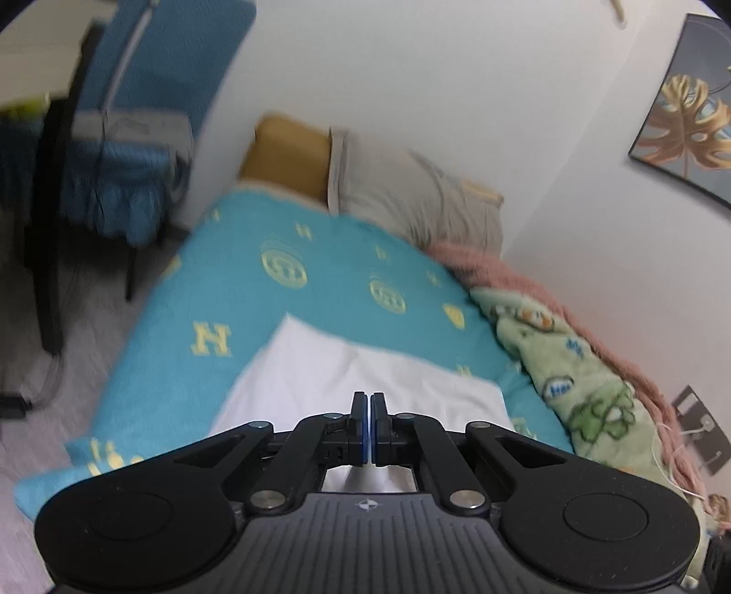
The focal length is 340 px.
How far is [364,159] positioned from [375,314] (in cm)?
55.2

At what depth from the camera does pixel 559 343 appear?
70.0 cm

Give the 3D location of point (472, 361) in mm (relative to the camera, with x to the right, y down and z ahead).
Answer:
(191, 79, 611)

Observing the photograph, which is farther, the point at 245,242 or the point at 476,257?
the point at 476,257

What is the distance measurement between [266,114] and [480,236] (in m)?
0.82

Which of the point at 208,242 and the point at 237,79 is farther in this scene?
the point at 237,79

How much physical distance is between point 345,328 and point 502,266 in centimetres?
61.4

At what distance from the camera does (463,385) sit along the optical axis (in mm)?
405

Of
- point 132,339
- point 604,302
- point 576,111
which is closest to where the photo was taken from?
point 132,339

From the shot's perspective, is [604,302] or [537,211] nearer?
[604,302]

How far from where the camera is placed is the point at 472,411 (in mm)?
377

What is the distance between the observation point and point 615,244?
0.93 metres

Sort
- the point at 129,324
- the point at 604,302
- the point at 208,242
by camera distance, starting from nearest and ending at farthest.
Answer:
the point at 208,242 < the point at 129,324 < the point at 604,302

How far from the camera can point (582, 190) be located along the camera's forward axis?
108.8cm

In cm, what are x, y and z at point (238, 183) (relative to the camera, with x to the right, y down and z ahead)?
(-35.0, -36.3, 81.3)

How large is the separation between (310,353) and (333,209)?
613 millimetres

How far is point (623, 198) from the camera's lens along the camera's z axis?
0.91 meters

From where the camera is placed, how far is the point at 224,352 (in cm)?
32.7

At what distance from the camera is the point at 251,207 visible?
0.65 meters

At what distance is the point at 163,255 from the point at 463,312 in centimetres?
98.1

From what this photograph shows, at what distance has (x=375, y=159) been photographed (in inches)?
35.09

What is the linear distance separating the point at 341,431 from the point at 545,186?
4.906ft

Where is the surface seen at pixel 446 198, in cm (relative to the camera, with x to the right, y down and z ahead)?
(23.9, -37.3, 99.3)
